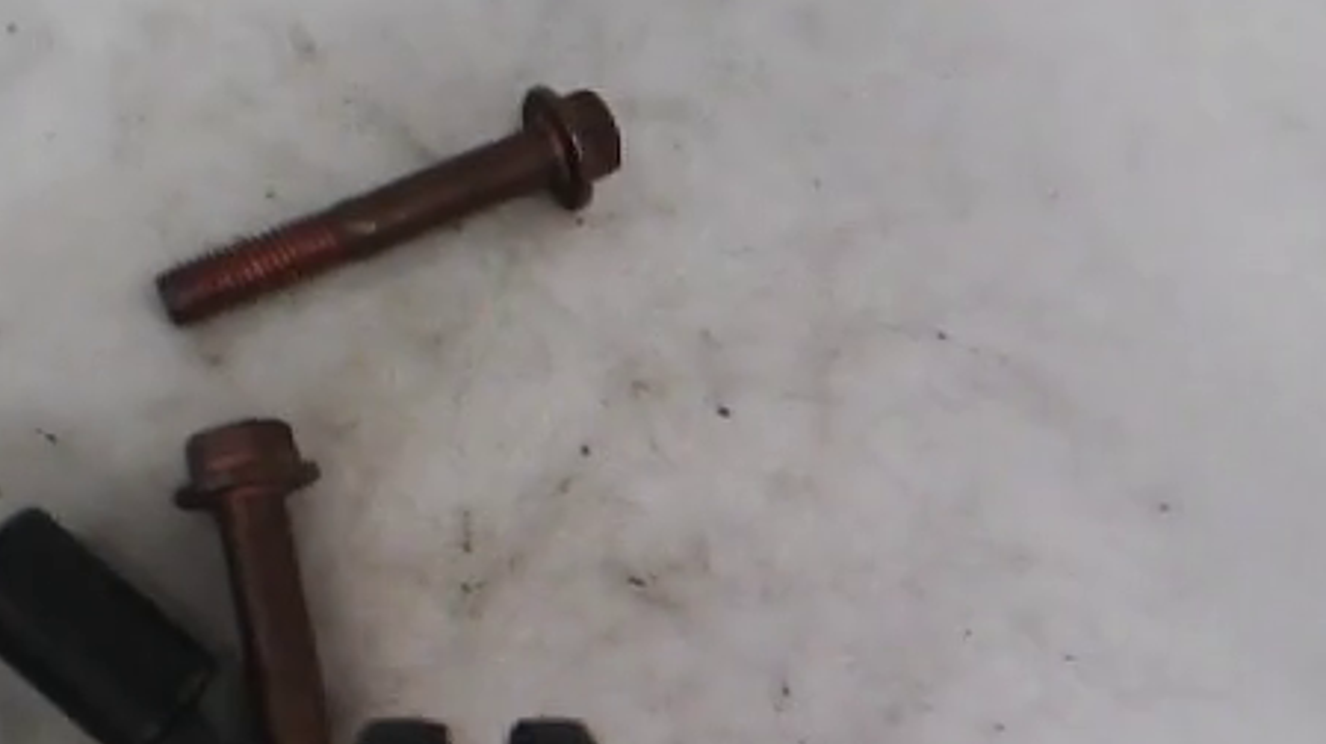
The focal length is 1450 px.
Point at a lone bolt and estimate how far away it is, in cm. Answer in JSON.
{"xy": [388, 217], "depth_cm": 22.0}
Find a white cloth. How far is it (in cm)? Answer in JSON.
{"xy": [922, 361], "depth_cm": 23.8}
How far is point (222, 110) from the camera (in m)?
0.23
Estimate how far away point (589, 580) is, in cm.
21.8
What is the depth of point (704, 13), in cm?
25.2
